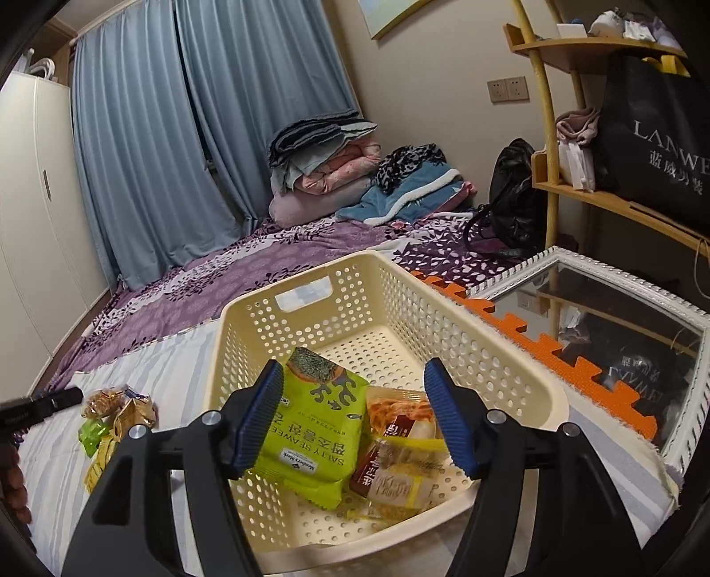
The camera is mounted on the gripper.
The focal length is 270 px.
What's the distance to point (349, 170) from the camera position?
[1] 49.5 in
[2] 25.9 in

1

So how far away from us is point (524, 216) in this picture?
[1] 23.9 in
[2] 48.9 in

1

What's the z-distance of point (343, 243) from the camera?
[1] 60.3 in
[2] 38.7 in
[3] 24.8 in
[4] 93.9 in

2

I want to know how far point (351, 148) is from the camera.
[1] 49.1 in
[2] 33.3 in

1

Looking at this photo, is point (514, 273) or point (288, 457) farther from where the picture was taken?
[1] point (514, 273)
[2] point (288, 457)

1

How far does point (166, 344) lie from the point of view of this shot?
[1] 25.7 in
[2] 14.4 in

1

how far away is point (349, 170) from point (288, 457)
[1] 26.0 in
[2] 51.8 in
[3] 103.2 in
[4] 13.0 in

2

